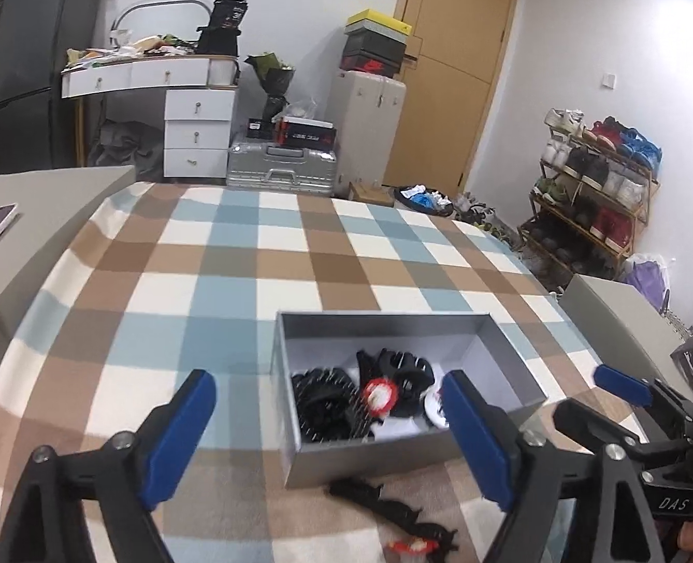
Looking through the camera, the red-and-white tag at column 379, row 393 is about 19.7 cm away.
In camera coordinates, the black hair clip at column 403, row 370 has a depth of 21.4 cm.
The image puts the surface at column 179, row 99 at a depth of 116.9 cm.
Seen from the camera, the checked tablecloth at column 245, row 269 lies at a depth of 33.9 cm.
